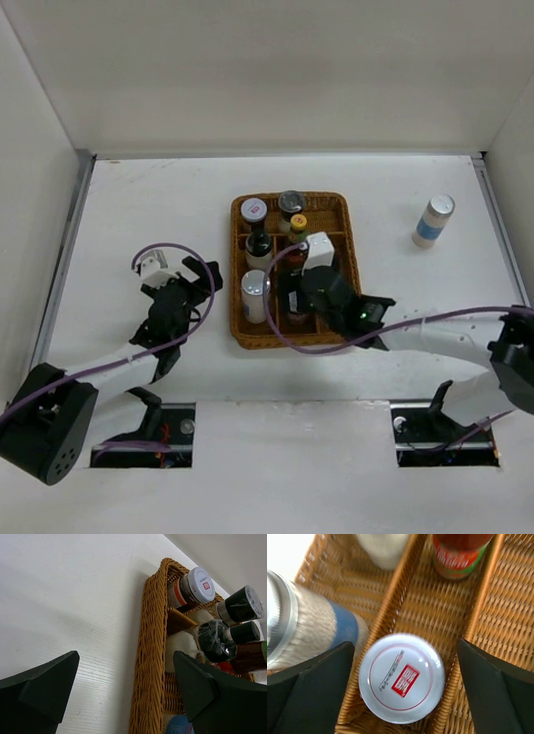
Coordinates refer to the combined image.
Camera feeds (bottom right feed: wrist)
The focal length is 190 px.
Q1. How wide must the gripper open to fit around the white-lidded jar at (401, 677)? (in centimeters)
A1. 6 centimetres

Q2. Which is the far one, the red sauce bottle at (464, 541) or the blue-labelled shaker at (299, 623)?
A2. the red sauce bottle

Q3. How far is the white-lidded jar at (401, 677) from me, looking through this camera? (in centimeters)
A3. 13 centimetres

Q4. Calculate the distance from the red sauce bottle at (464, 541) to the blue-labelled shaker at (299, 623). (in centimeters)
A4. 13 centimetres

